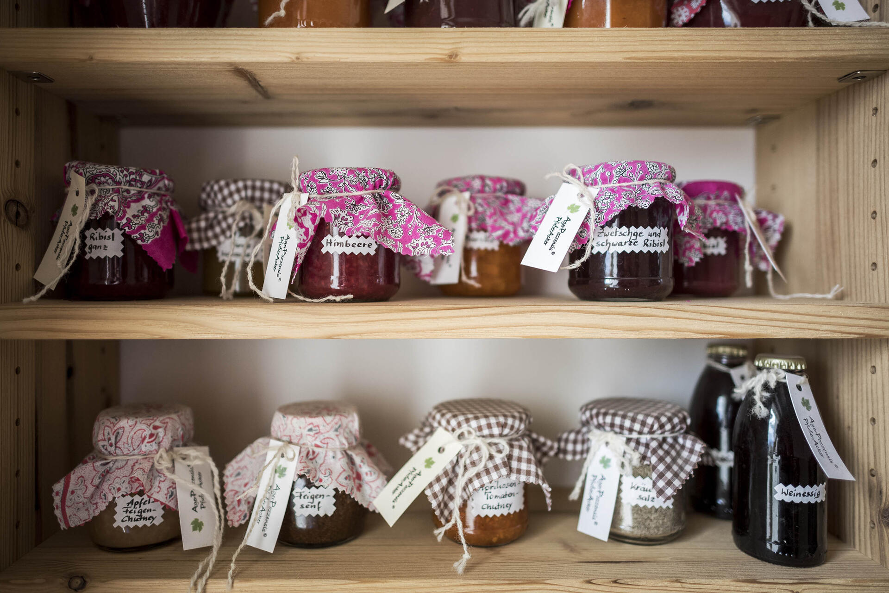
<question>I want to know how far the pink floral fabric jar cover located at (359,233) is from the camera. (in millimeters)</question>
<answer>523 mm.</answer>
<question>How much distance separates the camera from the cream paper tag located at (64,233) (millimeters)?</question>
<answer>532 mm.</answer>
<question>Please estimate how far the pink paisley fabric cover located at (634,198) lies from the pink floral fabric jar cover located at (359,233). (in millimeters)</question>
<answer>200 mm.</answer>
<question>Depth of the pink paisley fabric cover located at (634,198) from the viewer (millimeters)?</question>
<answer>516 mm.</answer>
<question>what depth is the surface at (106,474) at
(in millimeters)</question>
<answer>543 mm.</answer>
